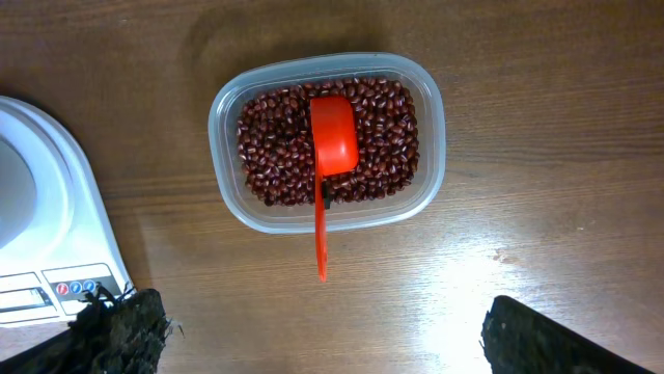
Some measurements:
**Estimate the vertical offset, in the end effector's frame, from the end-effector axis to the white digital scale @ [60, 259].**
Down by 12.2 centimetres.

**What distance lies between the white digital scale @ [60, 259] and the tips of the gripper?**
Around 33.8 centimetres.

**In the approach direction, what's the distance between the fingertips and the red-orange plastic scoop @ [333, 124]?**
Around 15.7 centimetres.

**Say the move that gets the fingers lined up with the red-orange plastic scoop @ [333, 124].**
Right by 0.2 centimetres, up by 1.4 centimetres.

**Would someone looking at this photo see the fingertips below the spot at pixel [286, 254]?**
Yes.

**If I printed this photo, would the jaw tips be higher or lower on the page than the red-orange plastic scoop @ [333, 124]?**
Lower.

